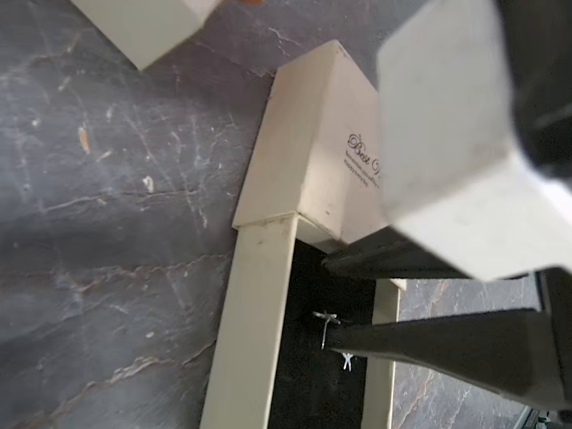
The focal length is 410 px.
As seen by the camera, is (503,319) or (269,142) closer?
(503,319)

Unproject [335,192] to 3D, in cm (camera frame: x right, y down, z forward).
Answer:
(2.0, -0.8, 15.8)

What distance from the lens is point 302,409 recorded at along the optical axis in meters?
0.155

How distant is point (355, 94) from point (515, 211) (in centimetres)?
14.4

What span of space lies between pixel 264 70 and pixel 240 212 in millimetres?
67

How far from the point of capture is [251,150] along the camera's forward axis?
0.180 m

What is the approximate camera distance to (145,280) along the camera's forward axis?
13.9cm

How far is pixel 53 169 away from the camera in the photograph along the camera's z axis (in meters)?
0.126

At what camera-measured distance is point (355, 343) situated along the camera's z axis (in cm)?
14.4

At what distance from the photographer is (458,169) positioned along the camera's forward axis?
0.044 metres

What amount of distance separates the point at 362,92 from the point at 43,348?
0.467ft

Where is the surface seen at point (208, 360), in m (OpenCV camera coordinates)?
(-0.026, 0.048, 0.150)

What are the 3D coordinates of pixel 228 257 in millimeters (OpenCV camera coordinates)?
(-20, 16, 162)

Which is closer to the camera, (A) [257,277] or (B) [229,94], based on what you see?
(A) [257,277]

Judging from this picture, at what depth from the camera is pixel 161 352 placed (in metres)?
0.138

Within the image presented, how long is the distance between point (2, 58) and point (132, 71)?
0.115 ft

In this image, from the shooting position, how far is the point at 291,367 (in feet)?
0.510

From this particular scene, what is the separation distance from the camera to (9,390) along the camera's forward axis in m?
0.111

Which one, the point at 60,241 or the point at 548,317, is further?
the point at 60,241

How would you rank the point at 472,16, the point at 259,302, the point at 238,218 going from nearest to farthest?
the point at 472,16 < the point at 259,302 < the point at 238,218

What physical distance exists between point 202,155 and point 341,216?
0.056 meters

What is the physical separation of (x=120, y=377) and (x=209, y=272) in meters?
0.042

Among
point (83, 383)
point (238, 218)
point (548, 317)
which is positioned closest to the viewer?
point (548, 317)
